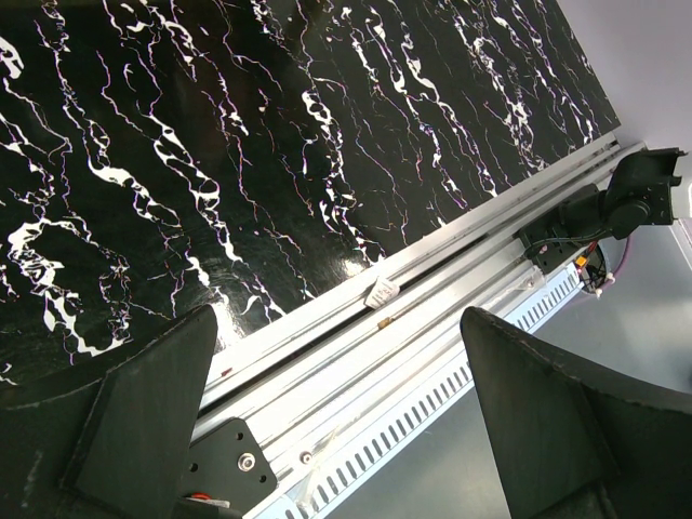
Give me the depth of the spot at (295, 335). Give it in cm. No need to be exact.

Looks like 40 centimeters.

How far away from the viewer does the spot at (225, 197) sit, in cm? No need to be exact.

39 centimeters.

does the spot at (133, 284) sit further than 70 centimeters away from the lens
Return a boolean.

False

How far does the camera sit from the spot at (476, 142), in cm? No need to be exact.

Roughly 56 centimeters from the viewpoint.

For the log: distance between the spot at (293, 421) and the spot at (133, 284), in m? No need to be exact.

roughly 0.18 meters

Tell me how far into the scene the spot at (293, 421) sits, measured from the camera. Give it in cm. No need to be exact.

Depth: 37 centimeters.

